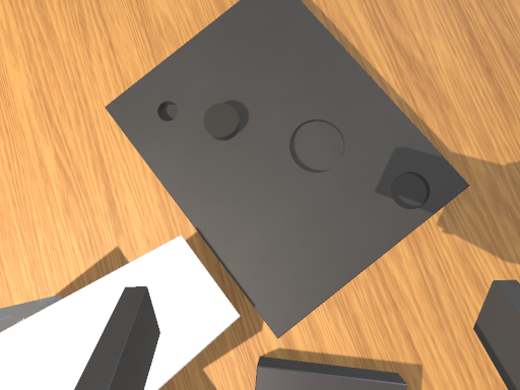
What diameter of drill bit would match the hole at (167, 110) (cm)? 1.2 centimetres
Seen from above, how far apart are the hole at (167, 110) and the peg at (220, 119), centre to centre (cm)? 3.4 centimetres
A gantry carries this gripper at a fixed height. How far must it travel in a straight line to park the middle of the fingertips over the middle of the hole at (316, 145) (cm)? 6.9 centimetres
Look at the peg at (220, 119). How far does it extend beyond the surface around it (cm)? 0.7 centimetres
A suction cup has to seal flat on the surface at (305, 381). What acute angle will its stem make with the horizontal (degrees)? 90°
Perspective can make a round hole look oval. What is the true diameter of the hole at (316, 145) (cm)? 3.0 centimetres
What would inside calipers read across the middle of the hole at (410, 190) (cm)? 2.0 centimetres
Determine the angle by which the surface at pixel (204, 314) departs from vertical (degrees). 43°
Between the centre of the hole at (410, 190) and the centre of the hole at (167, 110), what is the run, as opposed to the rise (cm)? 14.3 centimetres
